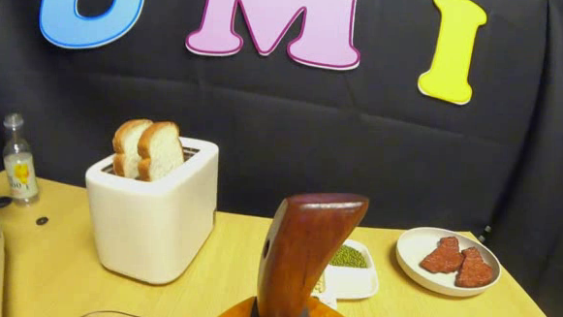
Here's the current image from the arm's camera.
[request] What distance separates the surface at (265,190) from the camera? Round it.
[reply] The camera is 69 cm from the surface at (265,190).
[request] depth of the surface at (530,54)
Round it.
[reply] Depth: 62 cm.
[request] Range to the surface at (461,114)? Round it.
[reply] The surface at (461,114) sits about 66 cm away.
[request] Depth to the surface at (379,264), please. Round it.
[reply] The camera is 46 cm from the surface at (379,264).
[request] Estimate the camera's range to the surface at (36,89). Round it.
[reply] Looks like 56 cm.
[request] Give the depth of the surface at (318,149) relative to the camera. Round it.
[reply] The depth is 66 cm.
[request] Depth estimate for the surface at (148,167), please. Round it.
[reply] The camera is 34 cm from the surface at (148,167).
